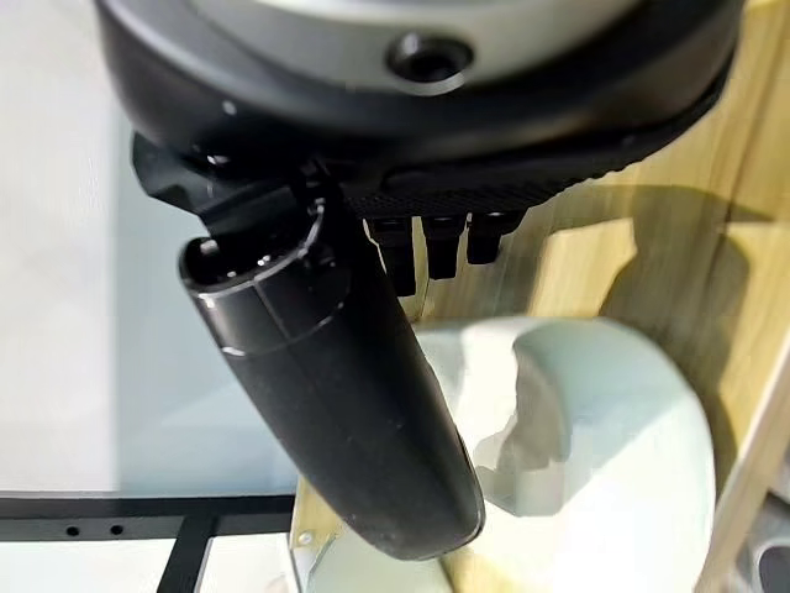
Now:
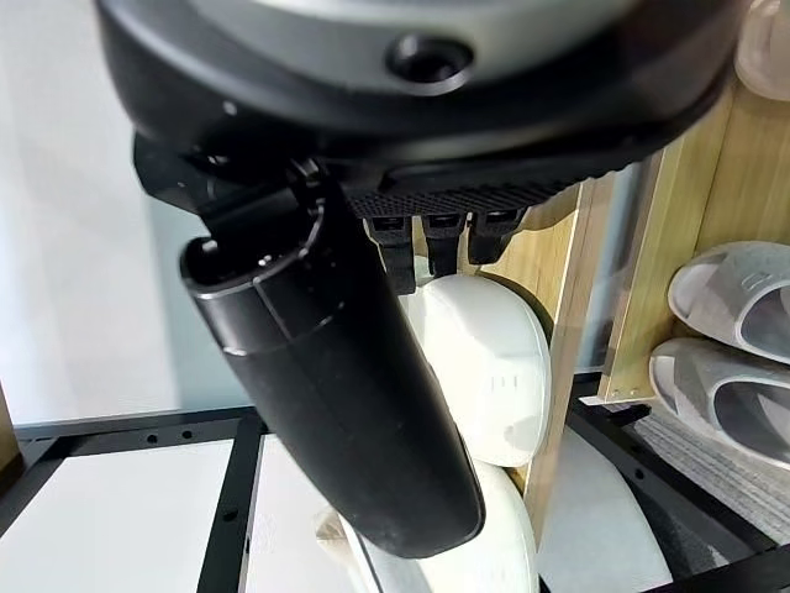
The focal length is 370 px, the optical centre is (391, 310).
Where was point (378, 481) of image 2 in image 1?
on the gripper
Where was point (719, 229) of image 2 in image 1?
hidden
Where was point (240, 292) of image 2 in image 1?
on the gripper
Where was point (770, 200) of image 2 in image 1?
out of view
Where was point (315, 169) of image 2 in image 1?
on the gripper
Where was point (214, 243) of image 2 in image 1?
on the gripper
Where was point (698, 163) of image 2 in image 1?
hidden
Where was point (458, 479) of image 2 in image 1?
on the gripper
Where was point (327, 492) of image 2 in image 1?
on the gripper
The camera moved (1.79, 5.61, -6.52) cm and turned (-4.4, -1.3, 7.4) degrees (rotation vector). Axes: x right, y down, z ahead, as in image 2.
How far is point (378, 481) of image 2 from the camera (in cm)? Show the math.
In image 1: it moves with the camera, so can't triangulate
Estimated depth ≈ 6.5 cm
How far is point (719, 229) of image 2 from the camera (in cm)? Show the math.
In image 1: hidden, so can't triangulate
Estimated depth ≈ 39.7 cm
